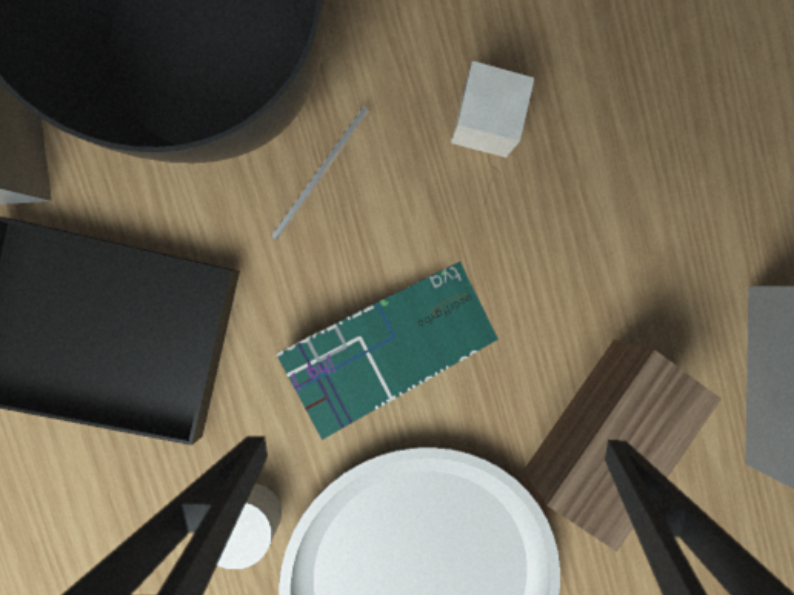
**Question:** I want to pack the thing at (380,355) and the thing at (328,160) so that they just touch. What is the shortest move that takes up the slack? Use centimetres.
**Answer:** approximately 4.7 cm

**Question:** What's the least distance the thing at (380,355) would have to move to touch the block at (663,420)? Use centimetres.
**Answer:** approximately 4.9 cm

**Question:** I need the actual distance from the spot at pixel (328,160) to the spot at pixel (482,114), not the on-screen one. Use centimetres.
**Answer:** approximately 7.5 cm

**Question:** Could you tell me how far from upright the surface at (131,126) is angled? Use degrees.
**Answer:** approximately 22 degrees

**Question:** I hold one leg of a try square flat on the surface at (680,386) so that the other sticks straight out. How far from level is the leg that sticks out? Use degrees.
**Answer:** approximately 90 degrees

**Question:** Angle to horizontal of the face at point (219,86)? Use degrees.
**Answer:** approximately 0 degrees

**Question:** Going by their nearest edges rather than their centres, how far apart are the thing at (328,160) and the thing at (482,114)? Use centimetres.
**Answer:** approximately 4.1 cm

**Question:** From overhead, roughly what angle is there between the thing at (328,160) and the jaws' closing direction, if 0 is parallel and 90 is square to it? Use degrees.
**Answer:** approximately 56 degrees

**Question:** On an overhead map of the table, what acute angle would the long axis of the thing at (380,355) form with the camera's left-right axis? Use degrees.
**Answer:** approximately 27 degrees

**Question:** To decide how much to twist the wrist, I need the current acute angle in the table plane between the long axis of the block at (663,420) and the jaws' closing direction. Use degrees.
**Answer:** approximately 56 degrees

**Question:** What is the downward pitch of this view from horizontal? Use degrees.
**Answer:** approximately 88 degrees

